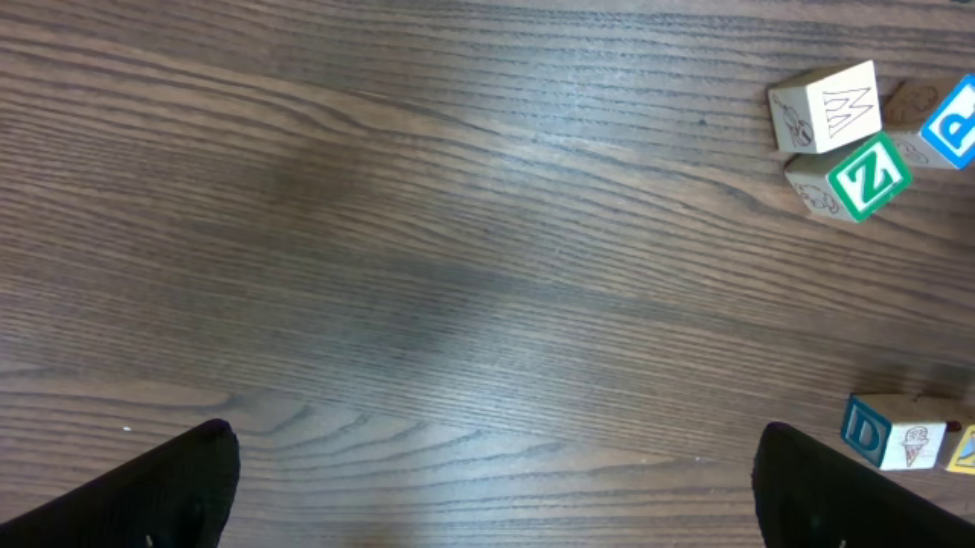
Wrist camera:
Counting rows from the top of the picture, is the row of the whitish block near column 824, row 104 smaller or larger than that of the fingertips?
Smaller.
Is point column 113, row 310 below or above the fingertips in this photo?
Above.
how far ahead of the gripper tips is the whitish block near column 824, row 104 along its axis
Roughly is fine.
147 mm.
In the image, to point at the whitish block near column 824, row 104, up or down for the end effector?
Up.
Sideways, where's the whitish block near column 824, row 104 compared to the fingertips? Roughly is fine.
Right by 142 mm.
